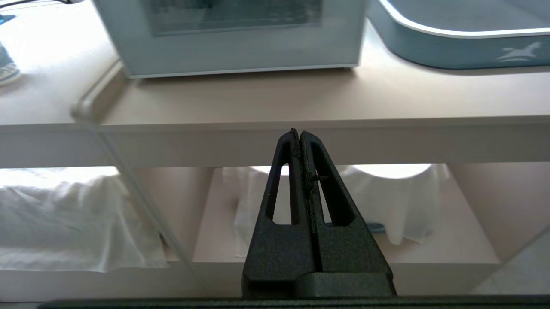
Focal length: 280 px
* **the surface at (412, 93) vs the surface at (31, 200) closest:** The surface at (412, 93)
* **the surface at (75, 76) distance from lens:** 498 mm
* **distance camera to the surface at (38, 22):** 717 mm
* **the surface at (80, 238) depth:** 776 mm
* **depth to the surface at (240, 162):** 447 mm
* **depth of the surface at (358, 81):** 441 mm
